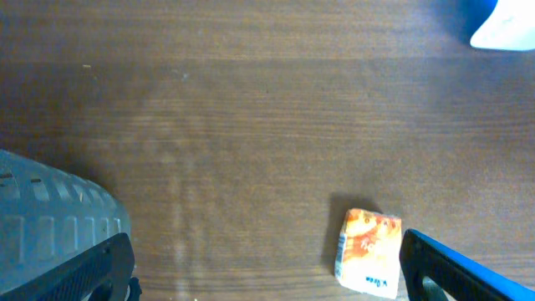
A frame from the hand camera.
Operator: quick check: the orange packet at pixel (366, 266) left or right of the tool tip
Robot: Right.
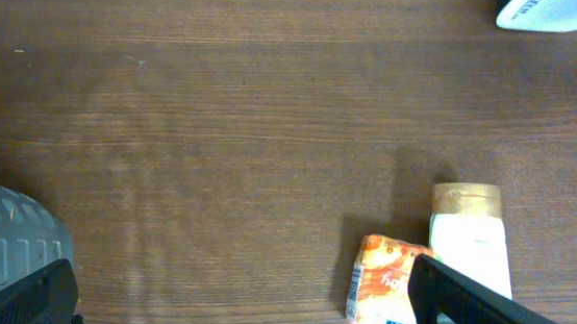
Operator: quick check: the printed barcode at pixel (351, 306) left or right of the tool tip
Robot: Right.
